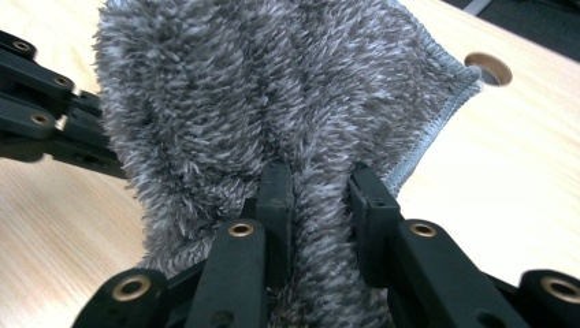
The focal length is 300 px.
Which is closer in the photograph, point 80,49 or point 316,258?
point 316,258

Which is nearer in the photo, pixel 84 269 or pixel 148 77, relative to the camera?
pixel 148 77

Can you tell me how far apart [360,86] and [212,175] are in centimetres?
5.6

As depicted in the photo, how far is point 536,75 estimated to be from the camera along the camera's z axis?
31.0 cm

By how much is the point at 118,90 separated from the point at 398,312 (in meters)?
0.098

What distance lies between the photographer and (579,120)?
0.281m

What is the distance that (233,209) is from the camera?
0.097m

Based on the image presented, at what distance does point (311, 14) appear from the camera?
0.334 feet

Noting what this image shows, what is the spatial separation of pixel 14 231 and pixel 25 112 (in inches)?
4.08

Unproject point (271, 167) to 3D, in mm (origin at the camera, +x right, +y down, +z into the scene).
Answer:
(-6, 1, 96)

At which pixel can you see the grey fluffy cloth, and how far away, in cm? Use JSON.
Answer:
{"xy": [274, 88], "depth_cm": 9.5}

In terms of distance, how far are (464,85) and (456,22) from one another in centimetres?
28.0

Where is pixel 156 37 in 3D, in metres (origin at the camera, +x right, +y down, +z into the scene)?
(-0.038, -0.036, 0.084)

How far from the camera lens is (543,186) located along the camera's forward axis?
0.239m

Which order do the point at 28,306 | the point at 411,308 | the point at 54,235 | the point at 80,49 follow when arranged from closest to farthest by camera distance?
the point at 411,308 → the point at 28,306 → the point at 54,235 → the point at 80,49

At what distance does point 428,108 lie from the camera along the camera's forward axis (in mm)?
126

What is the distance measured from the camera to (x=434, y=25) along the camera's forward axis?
33.9 centimetres

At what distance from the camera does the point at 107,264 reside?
181 mm
